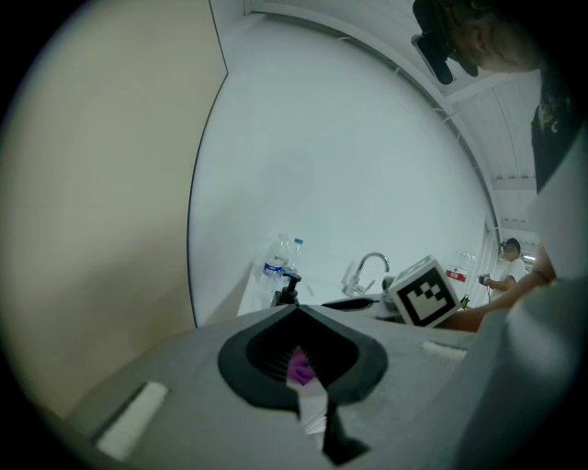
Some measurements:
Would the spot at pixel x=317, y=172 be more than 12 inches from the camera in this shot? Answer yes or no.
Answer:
yes
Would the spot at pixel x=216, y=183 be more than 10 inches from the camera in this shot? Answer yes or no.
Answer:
yes
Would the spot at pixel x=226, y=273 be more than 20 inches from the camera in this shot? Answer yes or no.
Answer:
yes
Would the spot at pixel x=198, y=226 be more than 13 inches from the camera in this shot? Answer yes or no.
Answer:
yes
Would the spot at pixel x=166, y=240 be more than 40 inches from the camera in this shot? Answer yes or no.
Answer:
no
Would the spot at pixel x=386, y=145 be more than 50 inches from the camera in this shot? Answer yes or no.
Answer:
no
